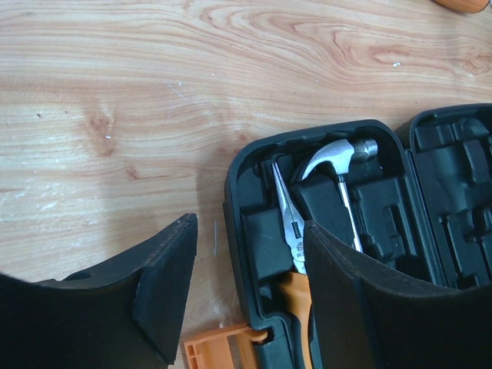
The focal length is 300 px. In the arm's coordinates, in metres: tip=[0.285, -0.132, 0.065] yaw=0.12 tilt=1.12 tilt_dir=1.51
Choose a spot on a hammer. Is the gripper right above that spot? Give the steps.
Hammer: at (339, 153)
Spot straight below the gripper: (234, 228)
Error right in the image ≈ 0.076 m
Error up in the image ≈ 0.056 m
Image right, in the arm's axes = (cos(yaw), sin(yaw)) = (cos(0.12), sin(0.12)) = (0.993, 0.120)
Image up, in the arm's axes = (-sin(yaw), cos(yaw)) = (-0.120, 0.993)
Move = error right × image right + error up × image up = 0.076 × (0.993, 0.120) + 0.056 × (-0.120, 0.993) = (0.069, 0.065) m
New position = tip + move = (0.285, -0.132) + (0.069, 0.065) = (0.354, -0.067) m
Length of the move = √(0.069² + 0.065²) = 0.095 m
Lined up (within 0.02 m)? 0.095 ≥ 0.02, so no
